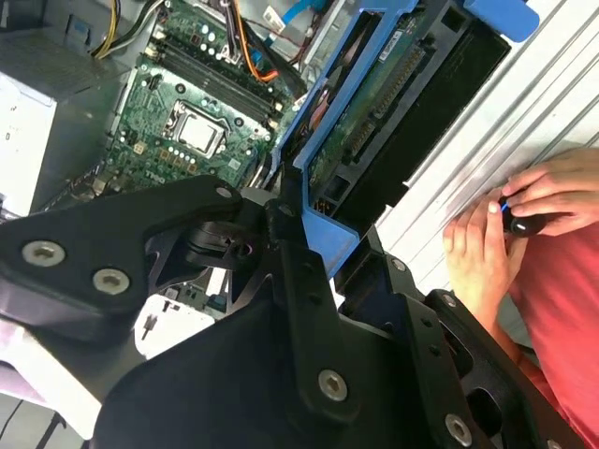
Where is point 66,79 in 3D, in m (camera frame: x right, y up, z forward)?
(-0.208, 0.129, 0.330)

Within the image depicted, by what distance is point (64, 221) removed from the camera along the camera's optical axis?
0.07 m

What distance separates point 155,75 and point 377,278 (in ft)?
1.28

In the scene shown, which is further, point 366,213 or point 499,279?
point 499,279

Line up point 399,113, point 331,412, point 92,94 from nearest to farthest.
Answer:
point 331,412 < point 399,113 < point 92,94

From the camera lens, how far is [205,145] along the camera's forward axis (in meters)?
0.46

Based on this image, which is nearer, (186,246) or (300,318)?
(300,318)

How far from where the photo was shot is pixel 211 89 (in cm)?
41.9

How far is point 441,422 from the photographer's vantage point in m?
0.07

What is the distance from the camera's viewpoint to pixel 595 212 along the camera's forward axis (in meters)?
0.44

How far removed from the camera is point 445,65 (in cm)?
10.5

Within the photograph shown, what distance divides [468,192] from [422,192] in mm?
63

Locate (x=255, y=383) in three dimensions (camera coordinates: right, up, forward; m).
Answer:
(-0.008, -0.030, 0.068)

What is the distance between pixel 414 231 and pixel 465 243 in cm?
7.2

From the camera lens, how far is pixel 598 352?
517 mm

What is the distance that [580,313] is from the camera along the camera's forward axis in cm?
55.4

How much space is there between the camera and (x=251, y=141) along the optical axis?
45.5cm

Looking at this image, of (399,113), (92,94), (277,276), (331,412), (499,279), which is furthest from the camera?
(499,279)

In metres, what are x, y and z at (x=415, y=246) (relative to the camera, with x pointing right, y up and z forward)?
(0.176, -0.037, 0.558)

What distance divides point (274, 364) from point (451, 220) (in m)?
0.51

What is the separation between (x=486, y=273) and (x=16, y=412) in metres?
1.50

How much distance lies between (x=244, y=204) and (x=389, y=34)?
7.6 cm

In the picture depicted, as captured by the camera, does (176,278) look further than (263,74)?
No
